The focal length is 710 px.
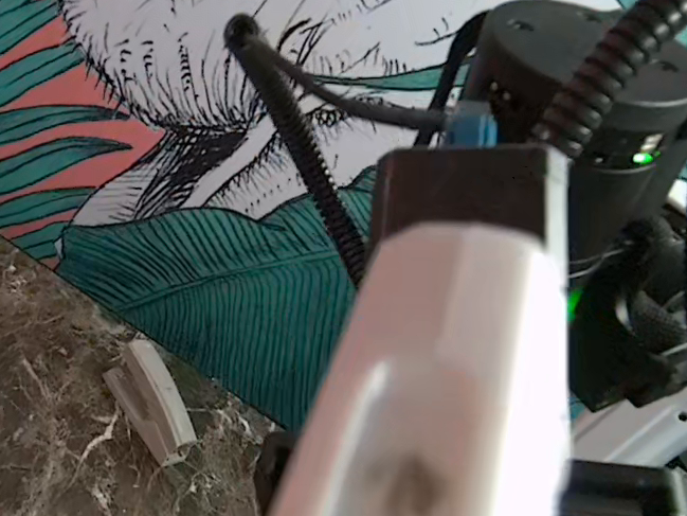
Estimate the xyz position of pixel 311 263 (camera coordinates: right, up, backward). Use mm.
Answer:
(-40, -7, -766)

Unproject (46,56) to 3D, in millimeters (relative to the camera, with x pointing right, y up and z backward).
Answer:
(-304, 189, -699)

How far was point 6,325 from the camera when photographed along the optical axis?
58.8cm

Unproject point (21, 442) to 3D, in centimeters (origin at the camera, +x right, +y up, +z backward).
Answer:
(-24.4, -13.0, -50.1)

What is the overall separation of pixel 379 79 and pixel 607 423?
0.380m

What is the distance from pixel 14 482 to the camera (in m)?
0.468

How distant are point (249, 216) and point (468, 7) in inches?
10.96

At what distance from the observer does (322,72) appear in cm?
70.2

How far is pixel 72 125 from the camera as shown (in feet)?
2.362

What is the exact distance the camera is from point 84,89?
0.709 meters

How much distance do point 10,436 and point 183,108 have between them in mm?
353

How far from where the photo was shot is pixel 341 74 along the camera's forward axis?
705mm

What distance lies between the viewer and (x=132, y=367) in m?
0.599

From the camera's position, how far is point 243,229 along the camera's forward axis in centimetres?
75.5

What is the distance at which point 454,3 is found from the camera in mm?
685

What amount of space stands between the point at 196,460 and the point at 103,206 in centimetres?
28.8
